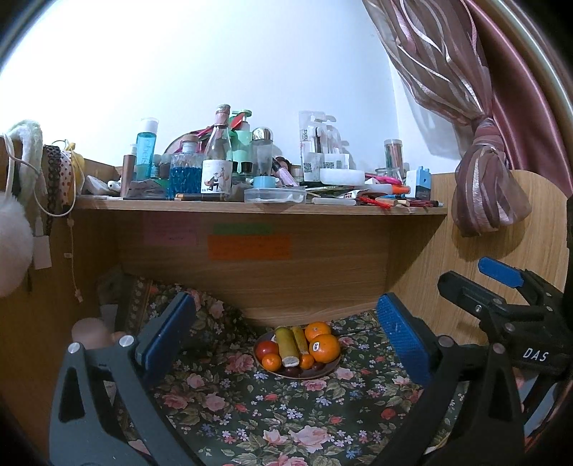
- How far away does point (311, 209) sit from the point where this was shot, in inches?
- 13.1 inches
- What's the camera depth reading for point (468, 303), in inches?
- 3.5 inches
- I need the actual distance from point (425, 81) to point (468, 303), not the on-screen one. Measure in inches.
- 17.4 inches
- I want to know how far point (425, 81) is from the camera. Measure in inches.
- 11.8 inches
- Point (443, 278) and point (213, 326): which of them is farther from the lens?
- point (213, 326)
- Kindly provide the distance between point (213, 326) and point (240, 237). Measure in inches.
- 8.6 inches
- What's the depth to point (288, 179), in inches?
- 17.0 inches
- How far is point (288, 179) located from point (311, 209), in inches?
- 4.9 inches
